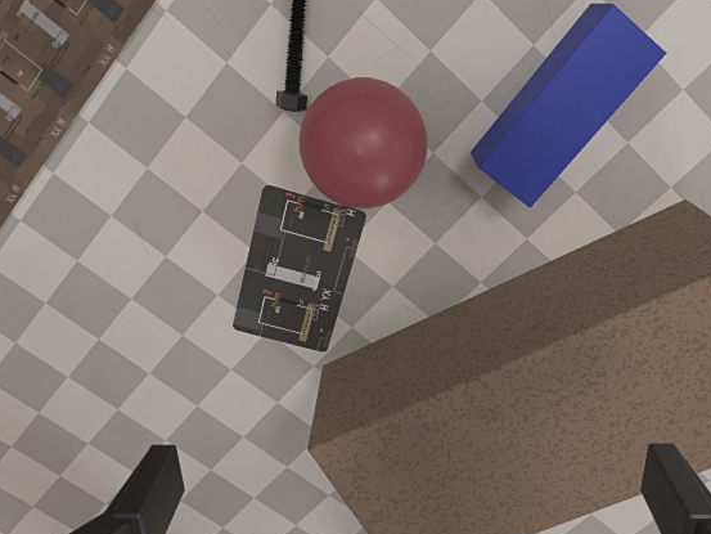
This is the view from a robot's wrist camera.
1. how far the block at pixel (566,102) from gripper fingers
Answer in mm. Reply in plain English.
About 188 millimeters from the block at pixel (566,102).
2. how far the ball from gripper fingers
Answer in mm. Reply in plain English.
About 148 millimeters from the ball.
3. how far the bolt from gripper fingers
Answer in mm. Reply in plain English.
About 207 millimeters from the bolt.
4. how far the point at (106,346) from gripper fingers
Answer in mm. Reply in plain English.
About 271 millimeters from the point at (106,346).
5. how far the box at pixel (558,391) from gripper fingers
Answer in mm. Reply in plain English.
About 155 millimeters from the box at pixel (558,391).
6. how far the card from gripper fingers
Answer in mm. Reply in plain English.
About 207 millimeters from the card.
7. The point at (190,411) is to the right of the end effector, true? Write 1 for yes and 0 for no.
0
8. Horizontal alignment with the point at (585,210) requires moving which way, left or right? Reply in plain English.
Should be right.
